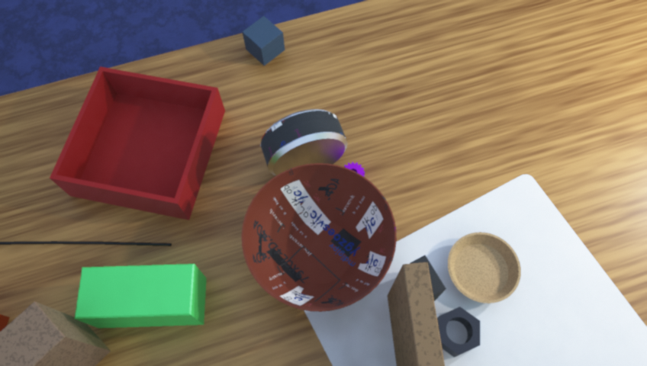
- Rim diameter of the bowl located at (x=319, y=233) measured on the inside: 5.5 inches
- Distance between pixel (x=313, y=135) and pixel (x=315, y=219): 3.8 inches
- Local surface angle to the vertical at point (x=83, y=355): 0°
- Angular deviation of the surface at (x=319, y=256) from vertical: 90°
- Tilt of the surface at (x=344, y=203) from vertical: 38°
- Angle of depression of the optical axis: 66°
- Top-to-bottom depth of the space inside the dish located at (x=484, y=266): 0.4 inches
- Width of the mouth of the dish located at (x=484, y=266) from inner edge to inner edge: 2.6 inches
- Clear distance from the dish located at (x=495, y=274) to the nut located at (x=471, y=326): 0.5 inches
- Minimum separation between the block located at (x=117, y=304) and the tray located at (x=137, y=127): 2.5 inches
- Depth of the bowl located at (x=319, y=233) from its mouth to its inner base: 2.3 inches
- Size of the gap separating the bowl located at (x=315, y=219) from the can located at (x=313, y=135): 0.5 inches
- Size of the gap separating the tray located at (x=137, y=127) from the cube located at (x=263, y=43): 2.9 inches
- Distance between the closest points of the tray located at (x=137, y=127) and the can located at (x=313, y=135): 2.4 inches
